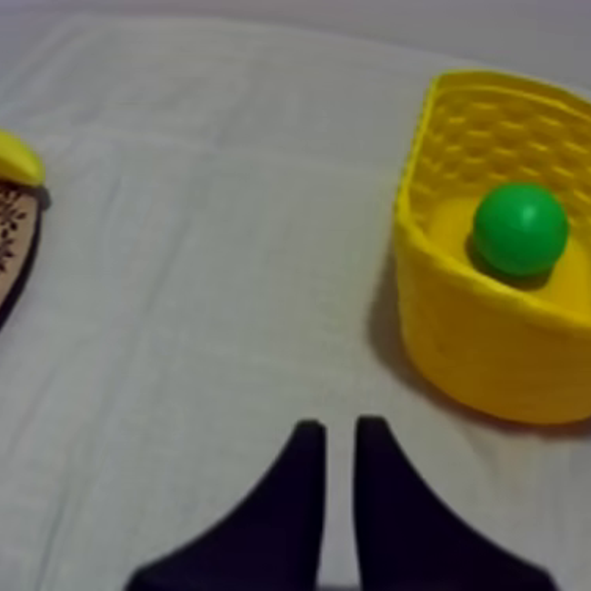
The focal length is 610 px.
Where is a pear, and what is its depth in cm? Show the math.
Pixel: (521, 230)
Opposite edges: (478, 208), (562, 250)
Size in pixels = sqrt((562 - 478)**2 + (250 - 208)**2) = 94 px
Physical size ~ 6.1 cm
Depth = focal length * physical size / size in pixels = 610 * 6.1 / 94 = 39.6 cm
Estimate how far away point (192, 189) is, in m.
0.401
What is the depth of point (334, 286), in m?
0.367
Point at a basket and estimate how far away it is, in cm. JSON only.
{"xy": [560, 370], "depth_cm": 27.3}
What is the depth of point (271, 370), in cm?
31.9
